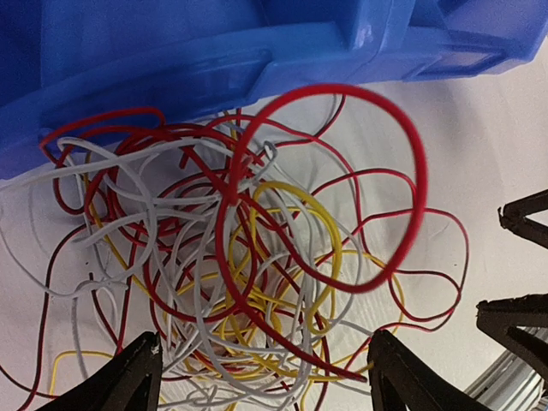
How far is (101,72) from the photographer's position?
0.070 metres

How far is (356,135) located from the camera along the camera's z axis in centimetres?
14.8

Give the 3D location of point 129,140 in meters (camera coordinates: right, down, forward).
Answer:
(-0.049, -0.022, 0.096)

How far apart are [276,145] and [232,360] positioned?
0.103 metres

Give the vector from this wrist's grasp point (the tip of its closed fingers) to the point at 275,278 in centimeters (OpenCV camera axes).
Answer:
(0.5, -1.6, 4.2)

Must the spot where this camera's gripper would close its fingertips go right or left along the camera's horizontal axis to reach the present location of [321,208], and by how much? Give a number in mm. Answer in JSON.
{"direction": "right", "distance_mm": 25}

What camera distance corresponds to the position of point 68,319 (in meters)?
0.112

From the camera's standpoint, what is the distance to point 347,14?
76 mm

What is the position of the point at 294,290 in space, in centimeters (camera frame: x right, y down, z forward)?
(1.4, 4.4, 13.6)

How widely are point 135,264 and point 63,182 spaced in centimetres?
5.3

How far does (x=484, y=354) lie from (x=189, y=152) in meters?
0.266

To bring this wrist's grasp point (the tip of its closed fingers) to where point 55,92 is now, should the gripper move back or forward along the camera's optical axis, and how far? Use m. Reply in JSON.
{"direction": "back", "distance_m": 0.026}

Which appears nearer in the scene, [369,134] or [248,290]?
[248,290]

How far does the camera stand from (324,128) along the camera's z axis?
0.470ft

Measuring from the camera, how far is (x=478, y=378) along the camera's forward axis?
170 millimetres

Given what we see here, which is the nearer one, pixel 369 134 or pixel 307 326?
pixel 307 326

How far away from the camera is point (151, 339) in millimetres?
87

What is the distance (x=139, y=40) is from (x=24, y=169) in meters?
0.082

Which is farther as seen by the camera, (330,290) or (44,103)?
(330,290)

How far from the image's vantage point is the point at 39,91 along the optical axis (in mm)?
66

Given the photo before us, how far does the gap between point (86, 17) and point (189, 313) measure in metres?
0.160

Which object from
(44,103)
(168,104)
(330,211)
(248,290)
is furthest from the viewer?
(330,211)

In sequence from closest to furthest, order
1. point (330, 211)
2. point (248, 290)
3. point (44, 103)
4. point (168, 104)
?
1. point (44, 103)
2. point (168, 104)
3. point (248, 290)
4. point (330, 211)

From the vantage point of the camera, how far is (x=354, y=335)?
5.66 inches

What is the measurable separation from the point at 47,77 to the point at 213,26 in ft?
0.296

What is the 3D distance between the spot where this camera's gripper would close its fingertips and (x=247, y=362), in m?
0.039

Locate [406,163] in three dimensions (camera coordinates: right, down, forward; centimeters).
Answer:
(8.2, -2.2, 15.5)
